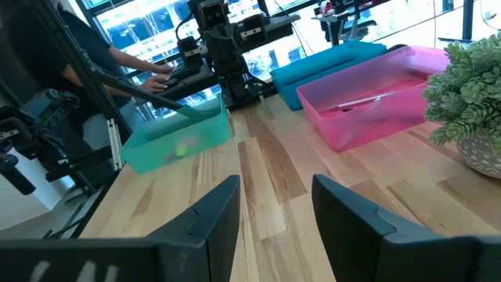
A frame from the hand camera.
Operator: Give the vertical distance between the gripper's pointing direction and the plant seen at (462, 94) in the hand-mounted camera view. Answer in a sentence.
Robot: In the end effector frame, the vertical misalignment between the approach axis and the plant seen at (462, 94) is 15 millimeters up.
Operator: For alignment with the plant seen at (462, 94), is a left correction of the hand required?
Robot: no
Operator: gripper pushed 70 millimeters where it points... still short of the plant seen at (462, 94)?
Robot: yes
